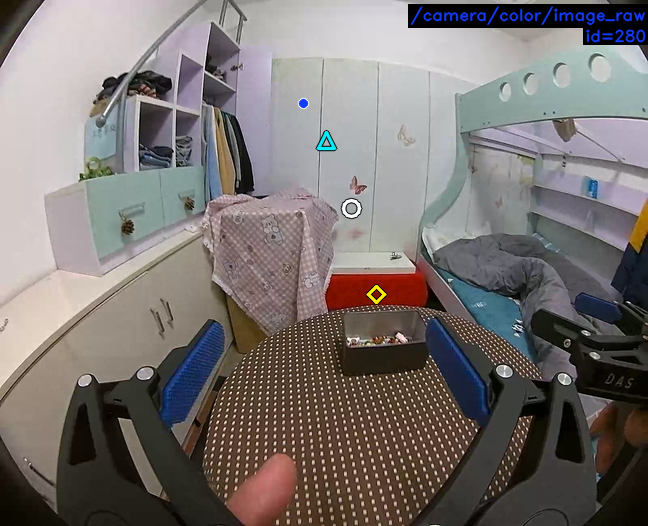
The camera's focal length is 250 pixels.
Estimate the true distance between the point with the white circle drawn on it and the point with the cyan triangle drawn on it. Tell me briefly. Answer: Around 0.51 m.
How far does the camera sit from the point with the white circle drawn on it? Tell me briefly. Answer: Maybe 1.76 m.
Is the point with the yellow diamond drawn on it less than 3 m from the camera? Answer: yes
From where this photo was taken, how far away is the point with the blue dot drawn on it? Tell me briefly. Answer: Its depth is about 1.51 m.
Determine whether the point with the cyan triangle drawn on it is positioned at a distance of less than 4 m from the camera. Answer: yes
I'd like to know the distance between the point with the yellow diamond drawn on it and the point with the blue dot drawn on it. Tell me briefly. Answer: It comes to 1.39 m.
